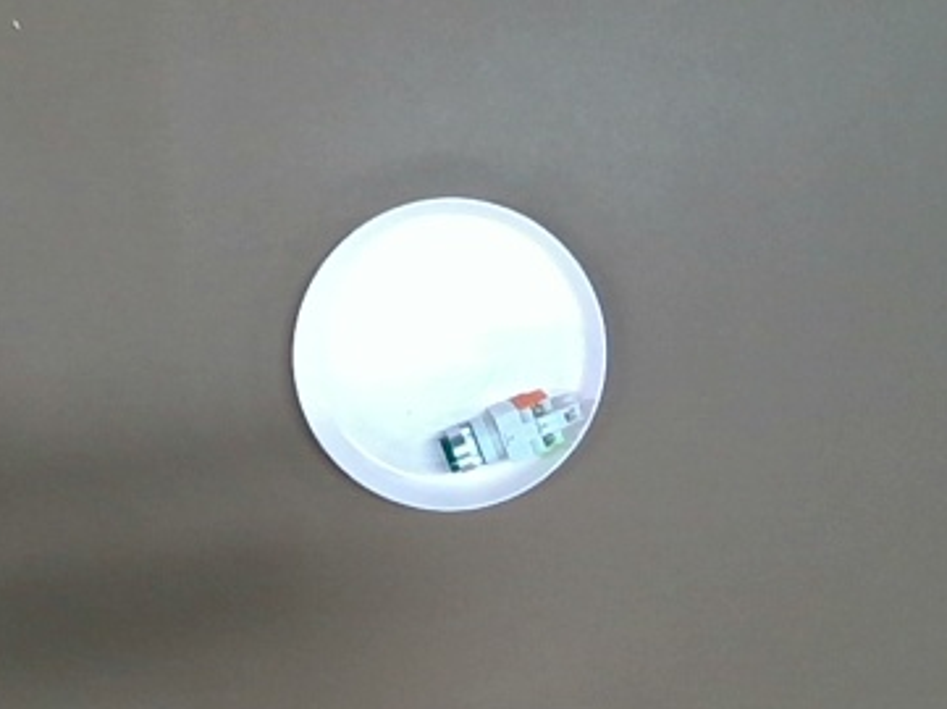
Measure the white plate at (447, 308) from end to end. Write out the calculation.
Actual span ≈ 18.6 cm
Endpoints: (449, 198), (449, 510)
Apparent span = 510 - 198 = 312 px
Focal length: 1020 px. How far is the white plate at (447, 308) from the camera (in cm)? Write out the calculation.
Depth = focal length · actual span / apparent span = 1020 · 18.6 / 312 = 60.8 cm
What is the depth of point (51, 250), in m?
0.612
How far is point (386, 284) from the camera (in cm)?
60.8
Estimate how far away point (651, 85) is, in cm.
60.0
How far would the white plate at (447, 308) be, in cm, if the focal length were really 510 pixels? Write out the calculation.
Depth = focal length · actual span / apparent span = 510 · 18.6 / 312 = 30.4 cm
